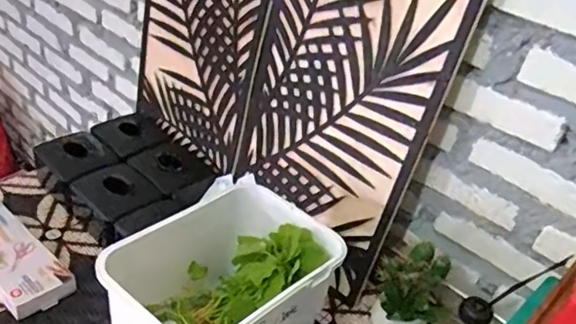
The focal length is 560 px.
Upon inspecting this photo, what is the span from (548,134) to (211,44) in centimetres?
53.2

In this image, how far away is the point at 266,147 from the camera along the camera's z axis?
0.929m

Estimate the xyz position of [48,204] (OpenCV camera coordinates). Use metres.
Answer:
(-0.442, 0.078, 0.987)

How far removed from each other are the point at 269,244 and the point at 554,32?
1.355 ft

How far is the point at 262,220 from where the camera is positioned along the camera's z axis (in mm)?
763

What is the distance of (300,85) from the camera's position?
85.9 cm

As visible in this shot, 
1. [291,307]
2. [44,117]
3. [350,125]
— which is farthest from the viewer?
[44,117]

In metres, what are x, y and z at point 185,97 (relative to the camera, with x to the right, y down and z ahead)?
(-0.192, -0.117, 1.037)

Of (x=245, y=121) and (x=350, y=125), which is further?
(x=245, y=121)

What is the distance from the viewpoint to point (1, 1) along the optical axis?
158.3 cm

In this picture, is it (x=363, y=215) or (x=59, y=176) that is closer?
(x=363, y=215)

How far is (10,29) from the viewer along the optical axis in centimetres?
163.4

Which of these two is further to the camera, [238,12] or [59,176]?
[59,176]

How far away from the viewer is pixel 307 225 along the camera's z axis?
750 mm

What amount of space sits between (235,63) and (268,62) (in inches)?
2.70

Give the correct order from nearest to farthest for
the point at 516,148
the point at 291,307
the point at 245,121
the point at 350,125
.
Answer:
the point at 291,307
the point at 516,148
the point at 350,125
the point at 245,121

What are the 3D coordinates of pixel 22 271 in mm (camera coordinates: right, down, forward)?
(-403, 164, 798)

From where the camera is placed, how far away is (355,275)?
0.879 m

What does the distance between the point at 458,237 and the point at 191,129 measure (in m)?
0.505

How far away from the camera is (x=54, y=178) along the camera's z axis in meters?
1.012

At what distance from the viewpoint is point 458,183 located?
0.799 m

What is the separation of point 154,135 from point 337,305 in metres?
0.500

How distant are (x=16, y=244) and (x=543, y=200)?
2.509ft
